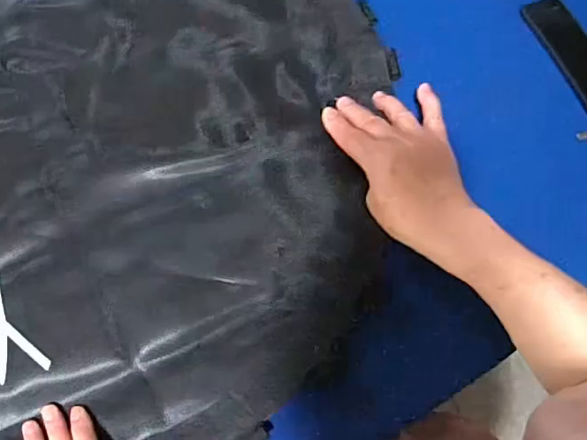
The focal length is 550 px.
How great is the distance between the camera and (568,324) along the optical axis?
382 millimetres

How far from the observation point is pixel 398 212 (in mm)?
444

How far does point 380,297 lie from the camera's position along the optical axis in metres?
0.48

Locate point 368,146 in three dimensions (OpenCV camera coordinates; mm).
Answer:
(66, -63, 472)

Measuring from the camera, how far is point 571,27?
61.0 cm

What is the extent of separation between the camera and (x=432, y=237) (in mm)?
437

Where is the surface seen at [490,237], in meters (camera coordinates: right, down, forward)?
(0.161, 0.016, 0.425)

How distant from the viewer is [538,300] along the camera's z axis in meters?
0.40

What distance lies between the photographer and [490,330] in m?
0.51

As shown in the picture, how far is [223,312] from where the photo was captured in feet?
1.47

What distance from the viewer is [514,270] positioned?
0.41 m
